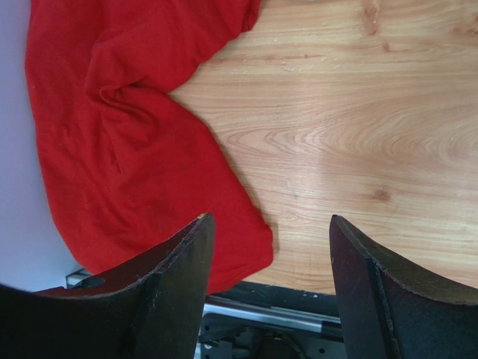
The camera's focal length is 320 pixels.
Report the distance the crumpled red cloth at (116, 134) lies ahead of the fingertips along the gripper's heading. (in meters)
0.181 m
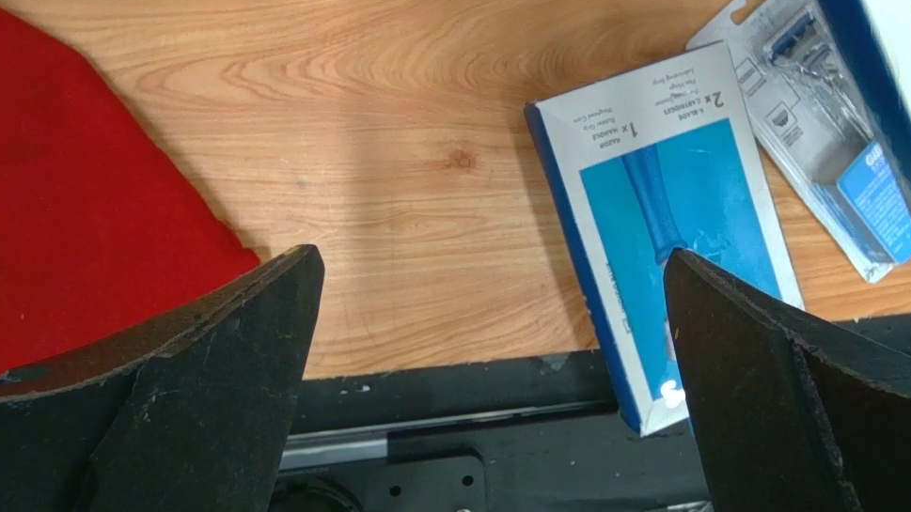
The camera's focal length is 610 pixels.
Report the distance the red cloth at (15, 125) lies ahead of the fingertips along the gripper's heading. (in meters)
0.123 m
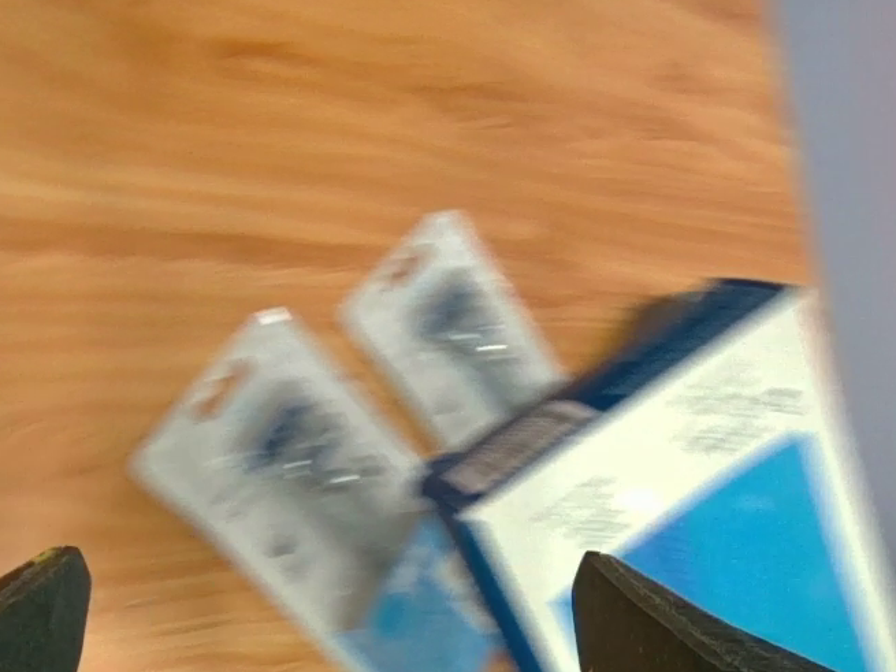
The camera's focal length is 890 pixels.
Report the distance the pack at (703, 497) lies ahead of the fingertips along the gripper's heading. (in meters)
0.078 m
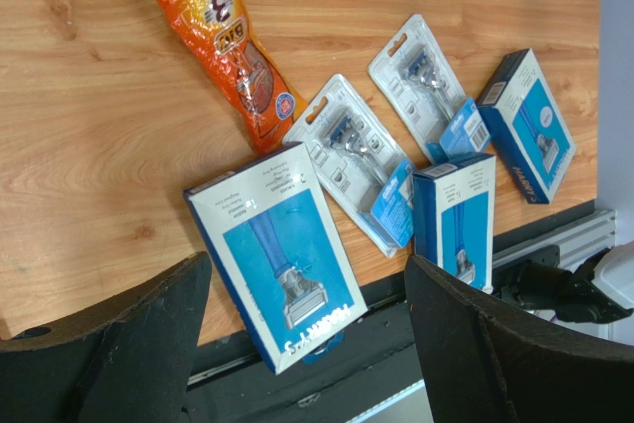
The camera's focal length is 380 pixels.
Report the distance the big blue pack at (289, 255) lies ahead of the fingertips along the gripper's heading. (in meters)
0.116 m
